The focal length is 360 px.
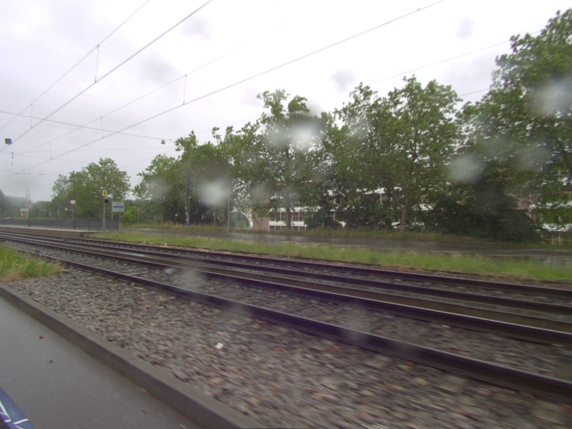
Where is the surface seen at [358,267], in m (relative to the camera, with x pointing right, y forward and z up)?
(1.82, 9.11, -1.32)

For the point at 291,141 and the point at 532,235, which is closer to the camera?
the point at 532,235

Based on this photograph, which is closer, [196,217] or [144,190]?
[144,190]

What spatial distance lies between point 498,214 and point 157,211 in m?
42.3

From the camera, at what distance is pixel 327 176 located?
36.8 metres

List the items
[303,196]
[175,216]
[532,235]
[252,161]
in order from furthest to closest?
1. [175,216]
2. [252,161]
3. [303,196]
4. [532,235]

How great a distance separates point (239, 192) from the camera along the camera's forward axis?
43.2 metres

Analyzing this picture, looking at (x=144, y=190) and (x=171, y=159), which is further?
(x=144, y=190)

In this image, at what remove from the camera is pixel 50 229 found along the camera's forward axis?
34427mm

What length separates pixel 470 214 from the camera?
26555mm

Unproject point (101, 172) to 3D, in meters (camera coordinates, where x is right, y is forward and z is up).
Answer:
(-33.69, 63.96, 7.39)

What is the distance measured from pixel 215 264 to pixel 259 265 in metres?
1.77

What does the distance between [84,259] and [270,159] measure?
24.6 m

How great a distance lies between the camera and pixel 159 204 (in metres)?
51.5

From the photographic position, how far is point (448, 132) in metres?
25.2

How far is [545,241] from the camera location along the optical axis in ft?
76.9

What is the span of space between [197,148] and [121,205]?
2894cm

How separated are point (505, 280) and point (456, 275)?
1.69 meters

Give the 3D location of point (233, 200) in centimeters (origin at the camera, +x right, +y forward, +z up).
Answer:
(-649, 4344, 165)

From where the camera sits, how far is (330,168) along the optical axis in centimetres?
3727

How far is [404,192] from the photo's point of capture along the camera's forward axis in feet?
116

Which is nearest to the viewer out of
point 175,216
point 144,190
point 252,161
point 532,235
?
point 532,235

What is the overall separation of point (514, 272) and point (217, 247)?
10833 mm
